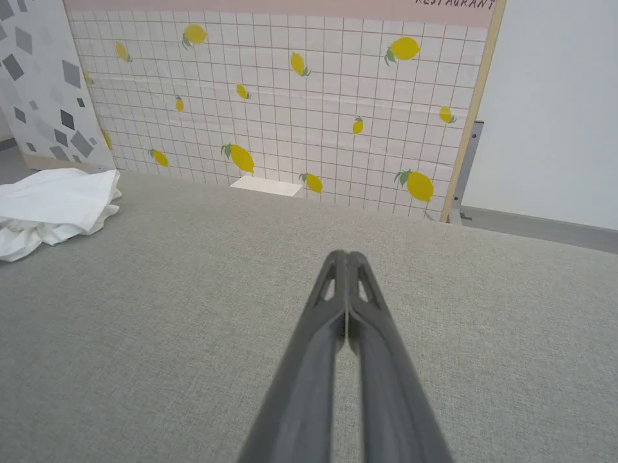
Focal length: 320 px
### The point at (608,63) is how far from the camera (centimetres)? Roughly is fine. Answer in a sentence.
The point at (608,63) lies at roughly 74 centimetres from the camera.

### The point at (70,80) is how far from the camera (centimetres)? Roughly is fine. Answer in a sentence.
The point at (70,80) lies at roughly 114 centimetres from the camera.

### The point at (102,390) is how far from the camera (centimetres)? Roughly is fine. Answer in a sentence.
The point at (102,390) lies at roughly 24 centimetres from the camera.

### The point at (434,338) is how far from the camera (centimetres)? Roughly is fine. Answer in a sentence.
The point at (434,338) lies at roughly 27 centimetres from the camera.

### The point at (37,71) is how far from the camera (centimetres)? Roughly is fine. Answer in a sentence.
The point at (37,71) lies at roughly 116 centimetres from the camera.

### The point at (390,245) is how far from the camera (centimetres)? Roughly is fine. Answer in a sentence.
The point at (390,245) lies at roughly 39 centimetres from the camera.

